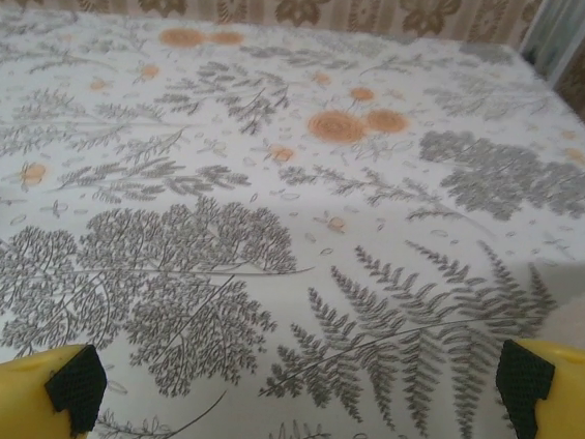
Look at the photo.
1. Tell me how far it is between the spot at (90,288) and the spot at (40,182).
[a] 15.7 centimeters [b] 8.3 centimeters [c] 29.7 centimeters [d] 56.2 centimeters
b
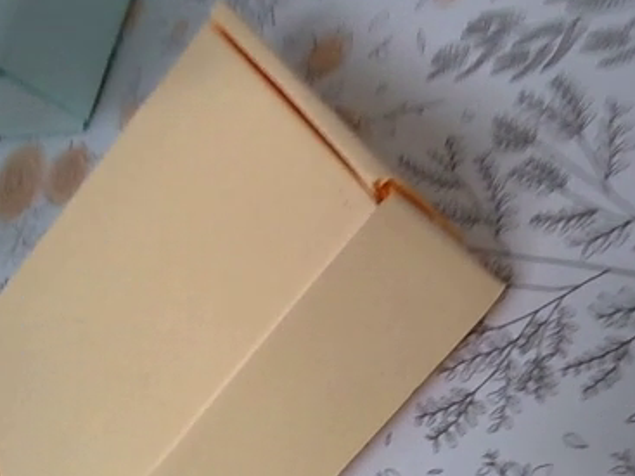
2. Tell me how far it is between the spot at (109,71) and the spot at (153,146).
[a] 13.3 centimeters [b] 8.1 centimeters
a
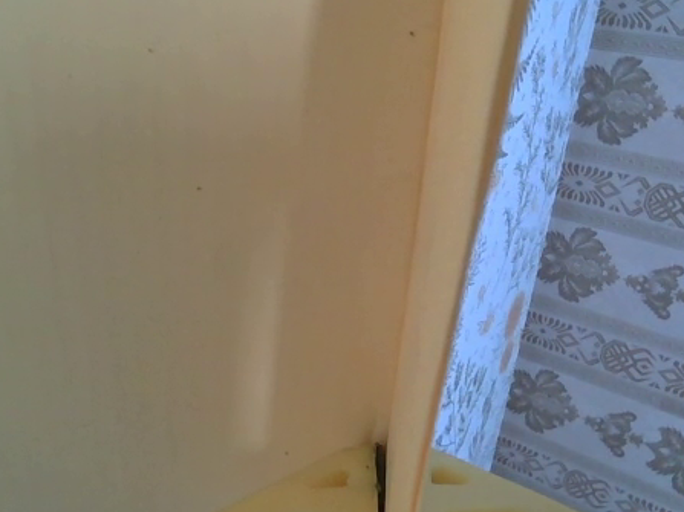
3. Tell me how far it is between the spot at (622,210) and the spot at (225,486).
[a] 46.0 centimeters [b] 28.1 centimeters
a
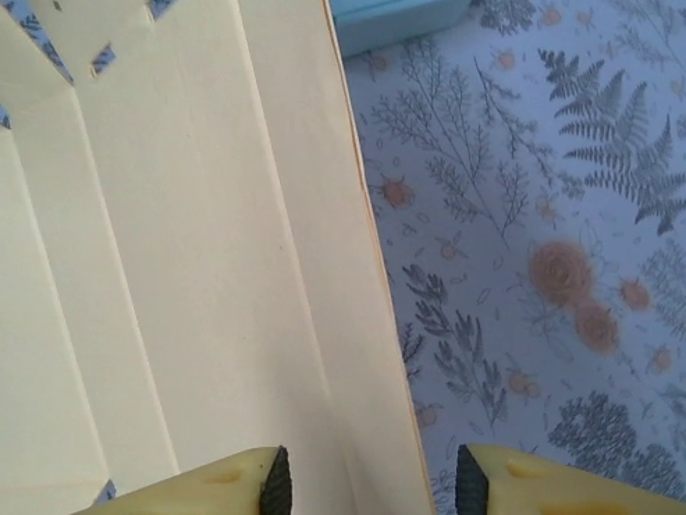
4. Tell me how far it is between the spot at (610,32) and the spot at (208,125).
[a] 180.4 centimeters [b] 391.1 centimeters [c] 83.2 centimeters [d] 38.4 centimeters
d
